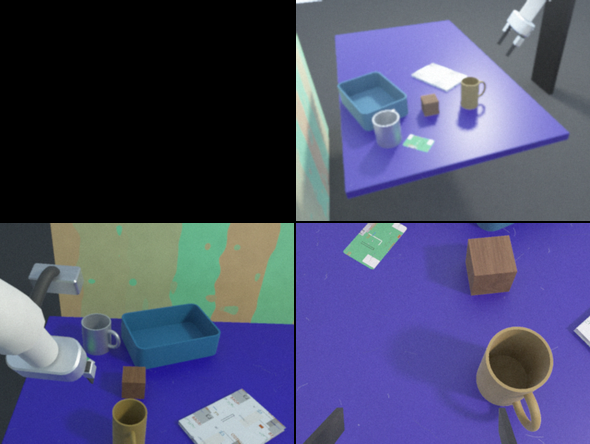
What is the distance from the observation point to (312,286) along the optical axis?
46.1 centimetres

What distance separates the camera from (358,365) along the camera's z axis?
0.423 m

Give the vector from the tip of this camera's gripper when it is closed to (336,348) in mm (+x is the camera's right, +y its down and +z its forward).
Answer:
(-128, -22, 271)

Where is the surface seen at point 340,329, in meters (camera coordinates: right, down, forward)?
(-0.136, -0.005, 0.439)

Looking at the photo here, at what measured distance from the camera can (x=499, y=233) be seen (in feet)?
1.614

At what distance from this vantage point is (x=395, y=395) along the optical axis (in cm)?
40.9

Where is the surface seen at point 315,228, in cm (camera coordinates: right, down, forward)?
(-18.9, -15.6, 49.4)

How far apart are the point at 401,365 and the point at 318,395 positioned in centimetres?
10.6

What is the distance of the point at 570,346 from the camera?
1.414ft

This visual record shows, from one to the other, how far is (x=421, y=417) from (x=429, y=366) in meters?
0.063

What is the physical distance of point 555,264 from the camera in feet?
1.555

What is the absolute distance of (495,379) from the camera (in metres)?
0.315

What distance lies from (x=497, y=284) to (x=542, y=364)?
0.135 m

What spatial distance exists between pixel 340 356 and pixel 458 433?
0.586ft

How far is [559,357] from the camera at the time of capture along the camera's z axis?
1.397ft

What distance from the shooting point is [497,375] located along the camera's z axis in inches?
16.28

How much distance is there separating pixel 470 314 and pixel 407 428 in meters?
0.170

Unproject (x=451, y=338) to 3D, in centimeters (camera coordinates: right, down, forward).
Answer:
(1.1, 0.7, 43.5)

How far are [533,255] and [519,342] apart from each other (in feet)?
0.573
